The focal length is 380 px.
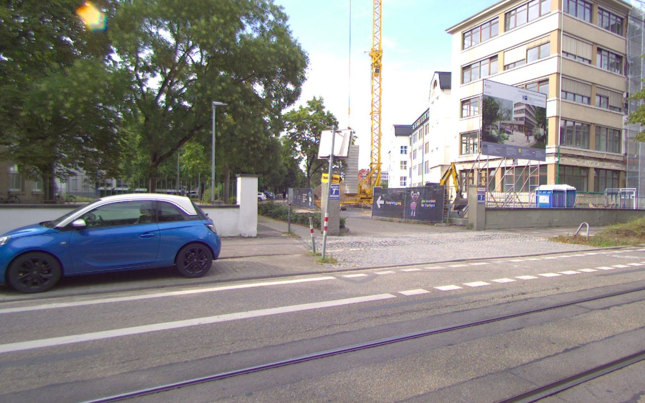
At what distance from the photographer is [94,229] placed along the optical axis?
21.4ft

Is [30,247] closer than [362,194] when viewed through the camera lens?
Yes

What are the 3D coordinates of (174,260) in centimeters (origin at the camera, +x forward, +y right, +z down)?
(715, -267, 103)

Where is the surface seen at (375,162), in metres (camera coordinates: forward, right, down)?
(41.72, 5.82, -4.08)

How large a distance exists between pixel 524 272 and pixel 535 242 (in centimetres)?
644

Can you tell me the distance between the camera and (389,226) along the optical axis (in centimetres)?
1632

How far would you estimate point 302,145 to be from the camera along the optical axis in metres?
42.1

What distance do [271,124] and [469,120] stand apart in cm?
2817

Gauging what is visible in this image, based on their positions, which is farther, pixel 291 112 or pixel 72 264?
pixel 291 112

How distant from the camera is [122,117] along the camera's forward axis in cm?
1612

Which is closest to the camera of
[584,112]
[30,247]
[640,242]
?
[30,247]

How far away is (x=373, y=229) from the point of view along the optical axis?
15150 millimetres

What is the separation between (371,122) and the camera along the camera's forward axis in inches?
1649

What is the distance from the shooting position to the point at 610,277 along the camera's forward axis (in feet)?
23.3

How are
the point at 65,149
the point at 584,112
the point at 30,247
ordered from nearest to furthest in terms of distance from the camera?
the point at 30,247
the point at 65,149
the point at 584,112

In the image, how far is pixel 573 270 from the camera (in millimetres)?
7731

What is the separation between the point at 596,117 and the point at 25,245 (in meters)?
45.6

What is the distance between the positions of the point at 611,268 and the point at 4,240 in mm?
11158

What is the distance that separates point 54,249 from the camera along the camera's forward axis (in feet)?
20.4

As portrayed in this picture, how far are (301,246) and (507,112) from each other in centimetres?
1387

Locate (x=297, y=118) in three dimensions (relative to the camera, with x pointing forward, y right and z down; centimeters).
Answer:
(4579, -288, -952)

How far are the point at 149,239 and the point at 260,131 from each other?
40.0 ft

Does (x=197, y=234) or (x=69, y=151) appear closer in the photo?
(x=197, y=234)
